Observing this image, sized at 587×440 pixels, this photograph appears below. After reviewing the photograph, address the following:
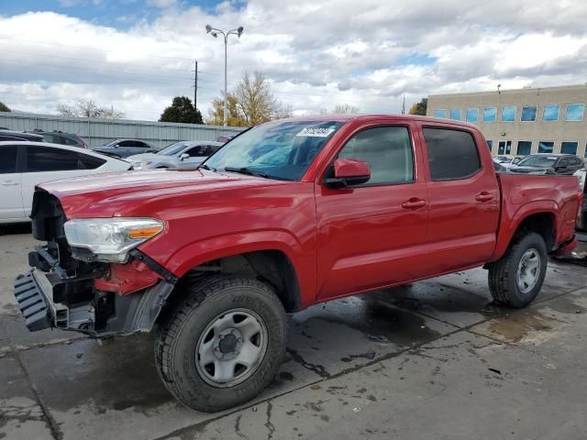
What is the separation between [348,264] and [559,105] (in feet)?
173

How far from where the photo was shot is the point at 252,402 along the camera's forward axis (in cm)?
310

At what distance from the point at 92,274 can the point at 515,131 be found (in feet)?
183

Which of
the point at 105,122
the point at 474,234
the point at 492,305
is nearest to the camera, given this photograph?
the point at 474,234

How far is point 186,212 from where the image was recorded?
2.73 metres

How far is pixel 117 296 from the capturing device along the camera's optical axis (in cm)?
268

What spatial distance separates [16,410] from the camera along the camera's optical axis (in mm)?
2934

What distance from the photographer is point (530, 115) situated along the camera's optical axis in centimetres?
5025

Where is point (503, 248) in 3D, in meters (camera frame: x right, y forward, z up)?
(2.04, 4.66, -0.28)

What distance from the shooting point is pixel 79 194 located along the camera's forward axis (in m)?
2.79

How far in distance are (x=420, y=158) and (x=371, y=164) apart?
0.51 m

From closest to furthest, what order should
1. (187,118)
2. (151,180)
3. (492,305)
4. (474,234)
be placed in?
(151,180) < (474,234) < (492,305) < (187,118)

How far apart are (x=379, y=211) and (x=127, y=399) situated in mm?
2150

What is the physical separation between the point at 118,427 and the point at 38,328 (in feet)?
2.41

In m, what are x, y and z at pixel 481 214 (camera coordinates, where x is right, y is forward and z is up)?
(1.70, 4.32, 0.05)

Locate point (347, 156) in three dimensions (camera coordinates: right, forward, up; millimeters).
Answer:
(399, 3561, 474)

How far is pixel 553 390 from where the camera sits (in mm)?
3340

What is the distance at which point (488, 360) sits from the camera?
3795 millimetres

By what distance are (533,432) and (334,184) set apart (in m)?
1.95

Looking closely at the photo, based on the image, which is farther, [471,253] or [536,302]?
[536,302]

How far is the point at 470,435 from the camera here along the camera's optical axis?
9.14 ft

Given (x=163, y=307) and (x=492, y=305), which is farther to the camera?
(x=492, y=305)

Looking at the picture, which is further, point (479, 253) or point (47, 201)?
point (479, 253)
